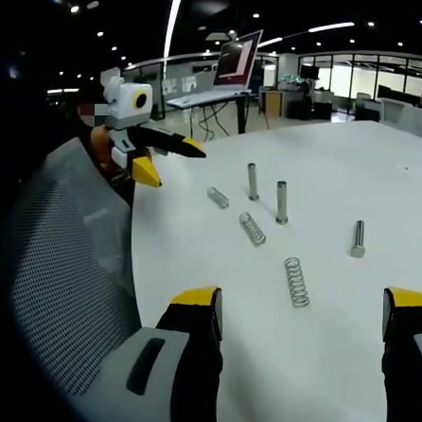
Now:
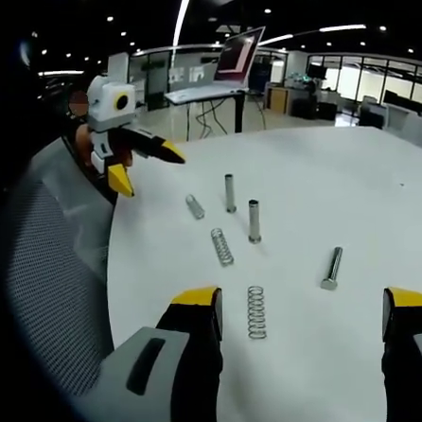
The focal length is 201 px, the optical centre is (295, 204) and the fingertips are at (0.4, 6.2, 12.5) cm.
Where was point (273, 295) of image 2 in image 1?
[309, 266]
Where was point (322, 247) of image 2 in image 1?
[343, 223]
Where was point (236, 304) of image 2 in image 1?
[271, 278]
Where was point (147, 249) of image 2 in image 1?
[172, 241]
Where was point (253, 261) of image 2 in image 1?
[283, 239]
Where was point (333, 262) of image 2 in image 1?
[358, 233]
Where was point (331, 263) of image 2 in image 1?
[356, 233]
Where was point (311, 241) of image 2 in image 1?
[334, 218]
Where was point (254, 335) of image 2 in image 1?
[296, 304]
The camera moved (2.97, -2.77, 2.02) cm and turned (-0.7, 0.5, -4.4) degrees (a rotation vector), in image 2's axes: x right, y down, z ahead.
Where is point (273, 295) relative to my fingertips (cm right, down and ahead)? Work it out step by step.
Match in image 1: (309, 266)
Lens distortion: too large to triangulate
Depth ≈ 18.8 cm
Right of the camera ≈ -2.2 cm
Down from the camera ≈ 9.2 cm
Offset = (right, down, depth) - fingertips = (-2.2, 9.2, 18.8) - (0.4, 6.2, 12.5) = (-2.6, 3.0, 6.3) cm
Between the fingers? no
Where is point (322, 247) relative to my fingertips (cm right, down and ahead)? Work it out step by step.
Match in image 1: (343, 223)
Lens distortion: small
With the camera's turn undone = (343, 223) rotated by (0.7, -0.5, 4.4) degrees = (340, 224)
Shift in y = 224 - 247 = -23 px
Pixels from centre = 224 - 204 = 20 px
Depth = (focal length · move down - pixels from centre · move ahead) / shift = (201 · (-2.77) - 20 · 2.02) / (-23) = (-556.77 - 40.4) / (-23) = -597.17 / (-23) = 26.0 cm
Right of the camera = (x - centre x) · depth / focal length = (322 - 295) · 26.0 / 201 = 3.5 cm
Down from the camera = (y - centre y) · depth / focal length = (247 - 204) · 26.0 / 201 = 5.6 cm
Offset = (right, down, depth) - fingertips = (3.5, 5.6, 26.0) - (0.4, 6.2, 12.5) = (3.1, -0.6, 13.5) cm
Between the fingers? no
